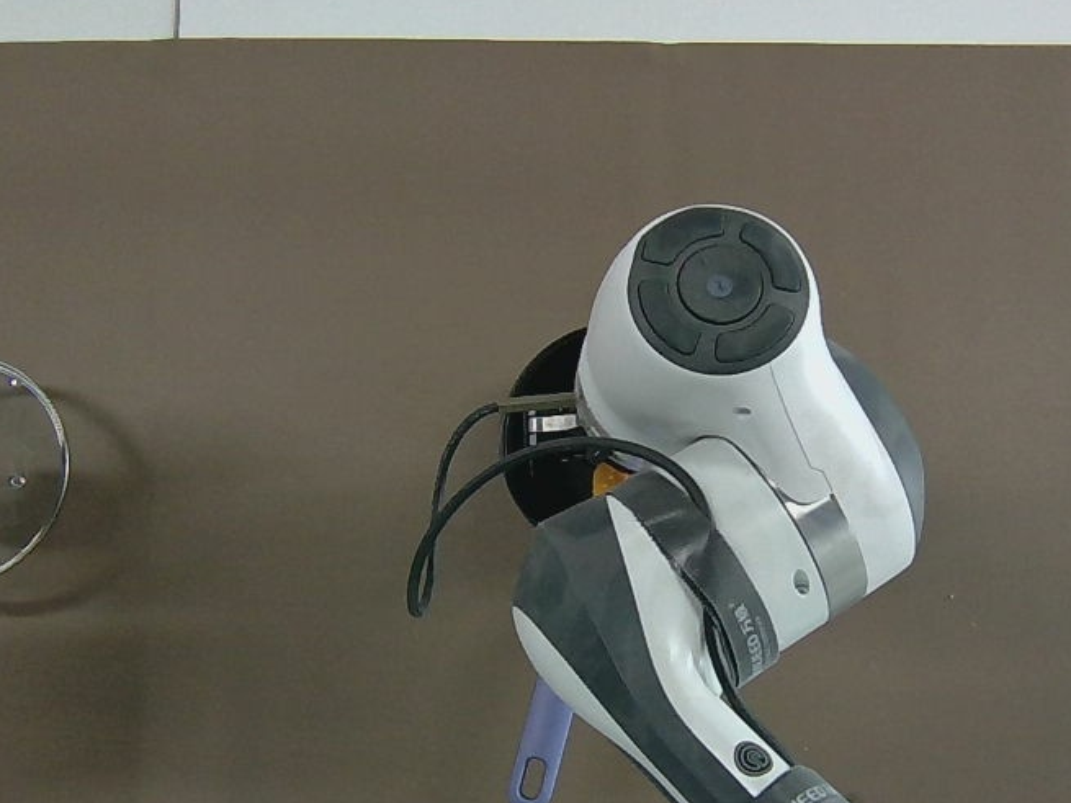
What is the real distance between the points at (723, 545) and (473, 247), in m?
0.525
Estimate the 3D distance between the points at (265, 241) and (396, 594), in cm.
29.9
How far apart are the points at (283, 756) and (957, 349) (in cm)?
60.2
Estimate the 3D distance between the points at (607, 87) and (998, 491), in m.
0.441
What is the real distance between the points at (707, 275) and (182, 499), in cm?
57.8
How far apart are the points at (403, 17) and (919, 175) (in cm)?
43.5
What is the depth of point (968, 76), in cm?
88.9
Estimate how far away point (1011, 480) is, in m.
0.857
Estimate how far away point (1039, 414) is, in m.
0.869
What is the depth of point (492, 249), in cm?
88.1
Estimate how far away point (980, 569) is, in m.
0.850
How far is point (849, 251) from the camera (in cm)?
87.9
